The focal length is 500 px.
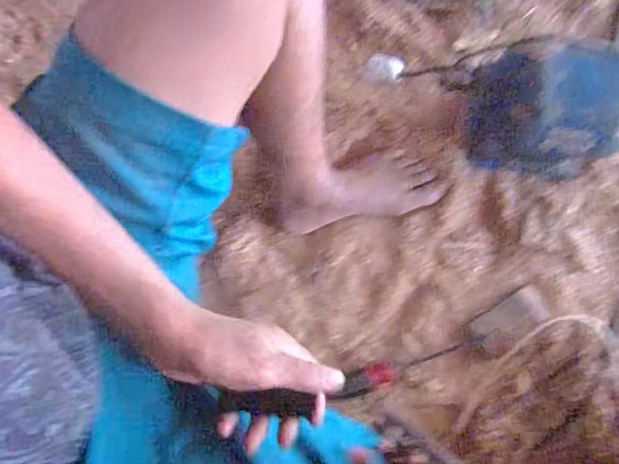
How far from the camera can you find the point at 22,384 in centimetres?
28.1

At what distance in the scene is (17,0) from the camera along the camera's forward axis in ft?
2.786

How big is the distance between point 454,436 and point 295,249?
331 millimetres

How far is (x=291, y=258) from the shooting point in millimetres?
716

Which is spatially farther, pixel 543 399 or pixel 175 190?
pixel 543 399

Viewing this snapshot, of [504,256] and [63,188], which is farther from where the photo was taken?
[504,256]

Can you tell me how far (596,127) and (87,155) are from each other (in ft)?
1.684

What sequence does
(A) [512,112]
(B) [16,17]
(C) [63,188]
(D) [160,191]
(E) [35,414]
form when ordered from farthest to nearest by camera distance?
1. (B) [16,17]
2. (A) [512,112]
3. (D) [160,191]
4. (C) [63,188]
5. (E) [35,414]

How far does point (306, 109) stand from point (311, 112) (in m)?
0.011

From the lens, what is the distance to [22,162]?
0.345m

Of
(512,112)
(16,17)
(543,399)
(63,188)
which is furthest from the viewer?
(16,17)

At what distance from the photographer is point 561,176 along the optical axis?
0.674 meters

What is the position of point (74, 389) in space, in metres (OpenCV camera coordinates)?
(-0.153, 0.103, 0.341)

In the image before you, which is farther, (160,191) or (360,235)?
(360,235)

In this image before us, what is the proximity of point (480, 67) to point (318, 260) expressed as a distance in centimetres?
33.2

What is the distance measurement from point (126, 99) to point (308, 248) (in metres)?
0.375

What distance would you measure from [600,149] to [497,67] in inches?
6.19

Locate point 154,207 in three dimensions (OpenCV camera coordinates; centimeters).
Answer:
(-13.1, -2.1, 43.7)

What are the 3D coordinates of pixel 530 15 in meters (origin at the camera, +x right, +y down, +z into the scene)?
(0.334, -0.327, 0.730)

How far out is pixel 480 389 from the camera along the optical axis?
2.149ft

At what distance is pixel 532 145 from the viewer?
582mm

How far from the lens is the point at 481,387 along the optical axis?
65.6 cm

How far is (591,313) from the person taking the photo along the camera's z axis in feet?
2.092
